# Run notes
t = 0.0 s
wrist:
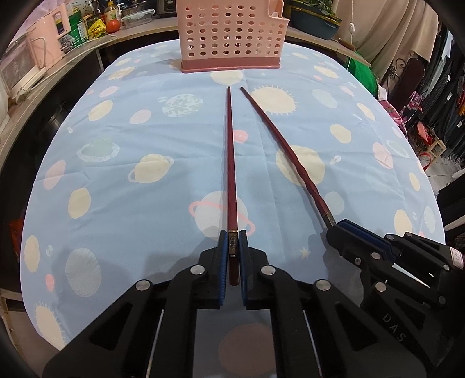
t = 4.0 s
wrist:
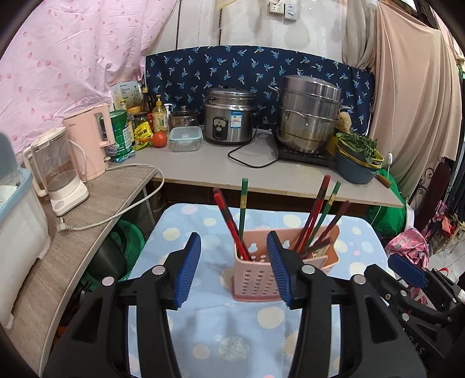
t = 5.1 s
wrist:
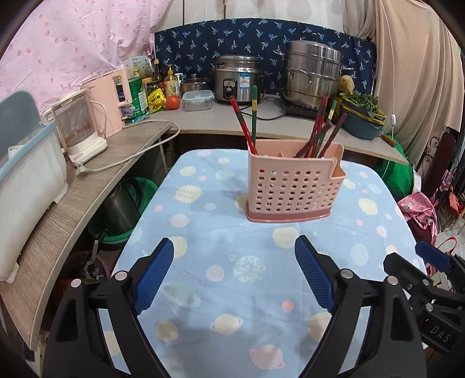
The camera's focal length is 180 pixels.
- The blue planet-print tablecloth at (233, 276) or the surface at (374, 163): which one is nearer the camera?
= blue planet-print tablecloth at (233, 276)
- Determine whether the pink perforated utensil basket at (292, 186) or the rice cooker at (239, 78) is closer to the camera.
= pink perforated utensil basket
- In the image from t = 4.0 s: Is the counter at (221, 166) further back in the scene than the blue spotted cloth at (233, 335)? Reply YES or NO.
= YES.
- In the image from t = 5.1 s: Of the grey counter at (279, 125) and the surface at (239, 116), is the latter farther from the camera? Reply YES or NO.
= NO.
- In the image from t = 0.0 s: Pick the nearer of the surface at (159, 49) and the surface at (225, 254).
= surface at (225, 254)
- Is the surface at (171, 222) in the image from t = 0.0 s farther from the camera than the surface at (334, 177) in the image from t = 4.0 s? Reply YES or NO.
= NO.
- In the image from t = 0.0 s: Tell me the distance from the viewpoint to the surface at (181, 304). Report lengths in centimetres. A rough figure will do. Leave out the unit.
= 6
